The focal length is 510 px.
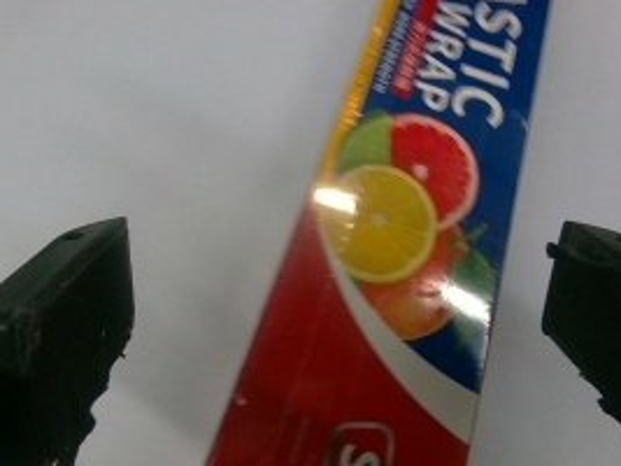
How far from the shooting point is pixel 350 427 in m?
0.111

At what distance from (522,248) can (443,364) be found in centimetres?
8.9

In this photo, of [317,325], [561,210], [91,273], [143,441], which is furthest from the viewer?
[561,210]

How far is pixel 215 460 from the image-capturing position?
0.106 meters

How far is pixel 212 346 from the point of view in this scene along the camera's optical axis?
166 mm

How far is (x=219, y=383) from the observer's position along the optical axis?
162 millimetres

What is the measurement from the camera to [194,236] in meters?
0.179

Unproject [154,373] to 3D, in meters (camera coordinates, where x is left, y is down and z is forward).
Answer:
(0.050, 0.045, 0.161)

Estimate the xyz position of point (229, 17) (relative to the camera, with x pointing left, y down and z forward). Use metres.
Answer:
(0.036, -0.094, 0.217)

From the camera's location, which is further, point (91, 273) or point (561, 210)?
point (561, 210)

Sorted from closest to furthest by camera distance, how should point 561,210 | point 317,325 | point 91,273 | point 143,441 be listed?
1. point 91,273
2. point 317,325
3. point 143,441
4. point 561,210

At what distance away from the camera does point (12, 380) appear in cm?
6.1

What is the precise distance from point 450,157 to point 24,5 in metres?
0.193

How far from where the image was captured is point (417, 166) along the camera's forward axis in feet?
0.447

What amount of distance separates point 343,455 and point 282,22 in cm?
17.9

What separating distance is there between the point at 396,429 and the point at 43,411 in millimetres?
74

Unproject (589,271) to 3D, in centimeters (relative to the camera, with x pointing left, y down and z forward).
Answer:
(-4.5, 0.6, 8.4)

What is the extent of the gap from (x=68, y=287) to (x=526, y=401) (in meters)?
0.152

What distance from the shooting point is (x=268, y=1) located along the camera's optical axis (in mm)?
223

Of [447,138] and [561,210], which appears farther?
[561,210]

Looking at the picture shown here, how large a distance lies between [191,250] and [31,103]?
90 millimetres

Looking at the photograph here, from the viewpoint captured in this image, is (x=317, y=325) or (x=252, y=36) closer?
(x=317, y=325)

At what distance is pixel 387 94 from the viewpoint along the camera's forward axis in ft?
0.472
